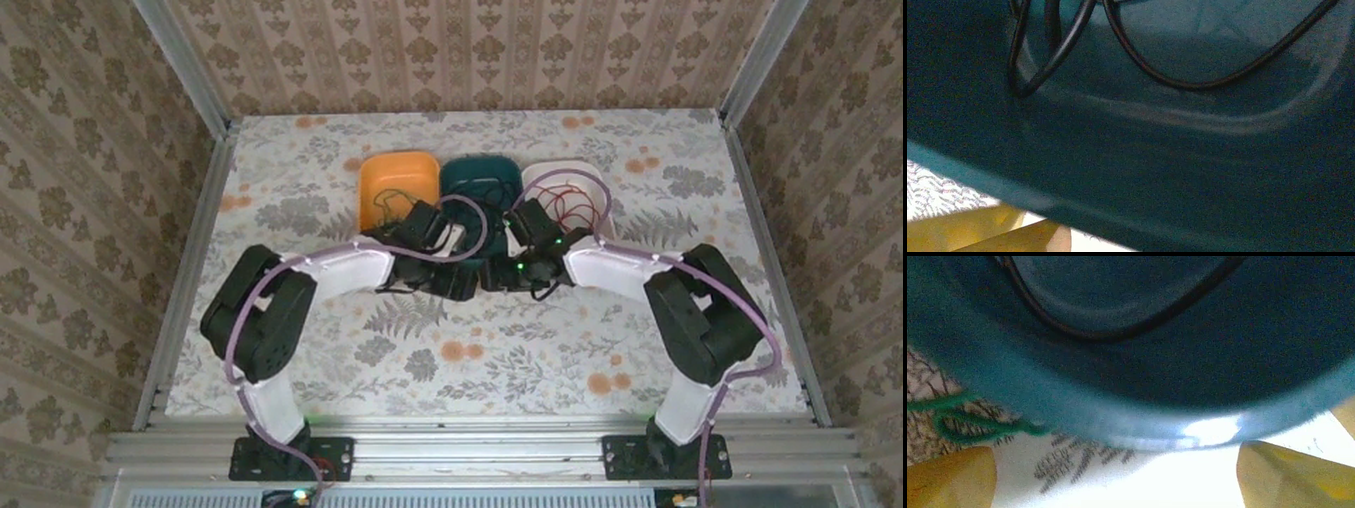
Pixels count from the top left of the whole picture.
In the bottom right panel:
[INFO] hand lateral shift for the teal tray near column 1301, row 336: Right 3.2 centimetres
[INFO] the teal tray near column 1301, row 336 z-depth: 5.5 centimetres
